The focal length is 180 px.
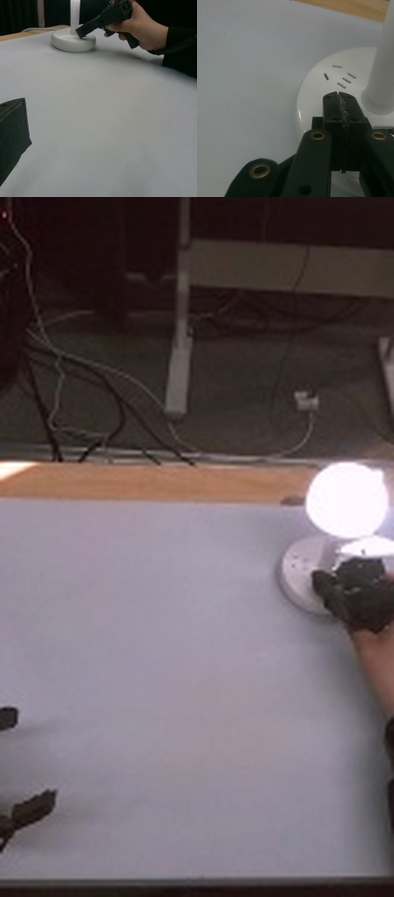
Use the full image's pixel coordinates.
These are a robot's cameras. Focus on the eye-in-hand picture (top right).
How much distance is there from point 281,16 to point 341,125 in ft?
0.693

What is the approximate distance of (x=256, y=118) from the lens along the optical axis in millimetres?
159

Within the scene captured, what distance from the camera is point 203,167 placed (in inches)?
5.54

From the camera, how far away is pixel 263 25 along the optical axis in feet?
0.775

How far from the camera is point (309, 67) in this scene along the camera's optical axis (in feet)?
0.607

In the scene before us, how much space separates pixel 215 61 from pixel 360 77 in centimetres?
15.6

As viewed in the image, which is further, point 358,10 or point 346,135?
point 358,10

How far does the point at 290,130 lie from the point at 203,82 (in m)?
0.105

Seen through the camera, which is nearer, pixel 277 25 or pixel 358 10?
pixel 277 25

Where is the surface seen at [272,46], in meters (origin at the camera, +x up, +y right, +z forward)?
(0.060, -0.025, 0.211)

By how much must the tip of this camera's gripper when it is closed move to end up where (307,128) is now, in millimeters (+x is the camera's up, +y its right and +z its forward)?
(-13, -16, 6)

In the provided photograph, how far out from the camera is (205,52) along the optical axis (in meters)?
0.217

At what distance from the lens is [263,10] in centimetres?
25.7

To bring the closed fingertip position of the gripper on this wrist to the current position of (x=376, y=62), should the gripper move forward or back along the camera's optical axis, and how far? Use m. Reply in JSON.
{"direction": "back", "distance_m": 0.019}

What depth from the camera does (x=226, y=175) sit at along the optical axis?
0.135 metres

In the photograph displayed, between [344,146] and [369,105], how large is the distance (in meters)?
0.052

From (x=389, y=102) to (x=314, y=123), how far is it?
52 millimetres

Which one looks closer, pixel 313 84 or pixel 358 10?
pixel 313 84

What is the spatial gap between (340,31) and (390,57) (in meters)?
0.149

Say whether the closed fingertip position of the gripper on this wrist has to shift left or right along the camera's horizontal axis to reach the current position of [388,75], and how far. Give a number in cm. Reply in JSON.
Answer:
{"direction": "right", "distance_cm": 2.4}

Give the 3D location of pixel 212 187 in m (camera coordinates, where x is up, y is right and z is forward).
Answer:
(-0.062, -0.057, 0.132)

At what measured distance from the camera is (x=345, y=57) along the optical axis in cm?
14.6

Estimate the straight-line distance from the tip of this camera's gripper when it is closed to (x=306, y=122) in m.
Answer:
0.021

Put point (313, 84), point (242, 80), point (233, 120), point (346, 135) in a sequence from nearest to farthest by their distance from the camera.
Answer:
1. point (346, 135)
2. point (313, 84)
3. point (233, 120)
4. point (242, 80)

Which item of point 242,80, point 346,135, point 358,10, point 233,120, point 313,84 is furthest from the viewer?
point 358,10

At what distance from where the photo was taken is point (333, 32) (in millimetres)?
214

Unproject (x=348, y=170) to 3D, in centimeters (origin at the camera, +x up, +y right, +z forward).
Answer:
(-3.1, 2.3, 7.5)
